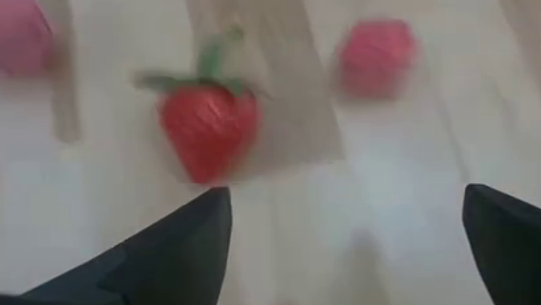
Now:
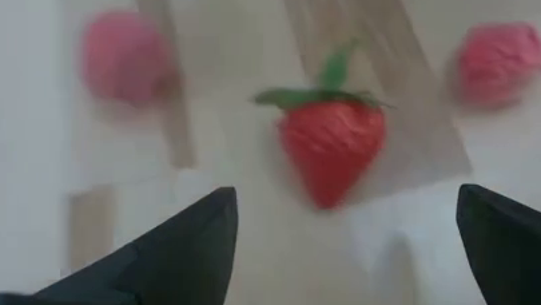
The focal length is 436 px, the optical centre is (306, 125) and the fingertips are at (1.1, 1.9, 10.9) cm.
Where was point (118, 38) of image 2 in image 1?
out of view
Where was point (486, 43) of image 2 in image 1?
[363, 39]
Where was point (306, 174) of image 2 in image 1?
[182, 154]
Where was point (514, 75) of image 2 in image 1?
[386, 70]
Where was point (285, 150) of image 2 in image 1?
[163, 130]
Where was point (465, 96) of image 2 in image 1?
[346, 85]
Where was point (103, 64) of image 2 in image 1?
out of view
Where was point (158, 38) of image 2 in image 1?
[39, 14]
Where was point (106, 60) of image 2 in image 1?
out of view
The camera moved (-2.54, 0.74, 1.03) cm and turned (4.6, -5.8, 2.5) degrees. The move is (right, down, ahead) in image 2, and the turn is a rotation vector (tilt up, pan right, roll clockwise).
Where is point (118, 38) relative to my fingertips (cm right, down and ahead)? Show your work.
Same point in image 1: out of view, so can't triangulate
Estimated depth ≈ 13.4 cm
Right of the camera = (x - centre x) * depth / focal length = (118 - 306) * 13.4 / 436 = -5.8 cm
Down from the camera = (y - centre y) * depth / focal length = (38 - 125) * 13.4 / 436 = -2.7 cm
Offset = (right, down, depth) - fingertips = (-5.8, -2.7, 13.4) - (1.1, 1.9, 10.9) = (-6.9, -4.6, 2.5) cm
Between the fingers? no
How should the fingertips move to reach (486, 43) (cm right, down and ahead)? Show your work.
Same point in image 1: (363, 39)
Lens distortion: small
Corrected for the turn = (363, 39) rotated by (-4.6, 5.8, -2.5) degrees = (405, 70)
Shift in x = 405 - 486 = -81 px
Pixels from centre = 405 - 306 = 99 px
Depth = (focal length * move right - pixels from centre * move ahead) / shift = (436 * (-2.54) - 99 * 1.03) / (-81) = (-1107.44 - 101.97) / (-81) = -1209.41 / (-81) = 14.9 cm
Right of the camera = (x - centre x) * depth / focal length = (486 - 306) * 14.9 / 436 = 6.2 cm
Down from the camera = (y - centre y) * depth / focal length = (43 - 125) * 14.9 / 436 = -2.8 cm
Offset = (right, down, depth) - fingertips = (6.2, -2.8, 14.9) - (1.1, 1.9, 10.9) = (5.1, -4.7, 4.0) cm
Between the fingers? no
